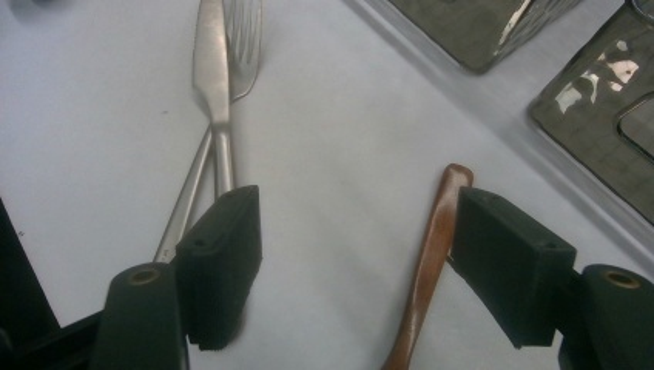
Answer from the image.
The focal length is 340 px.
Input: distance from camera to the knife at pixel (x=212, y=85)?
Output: 19.4cm
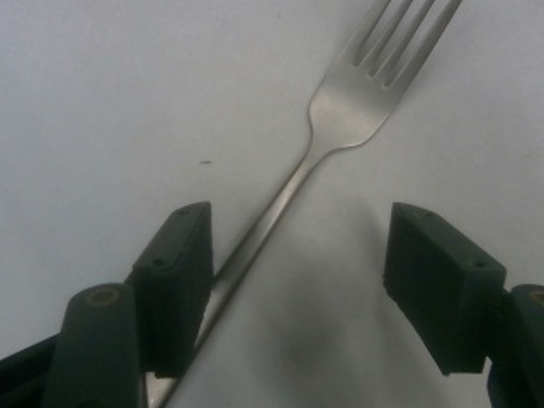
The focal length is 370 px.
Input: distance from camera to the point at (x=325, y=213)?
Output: 11.6cm
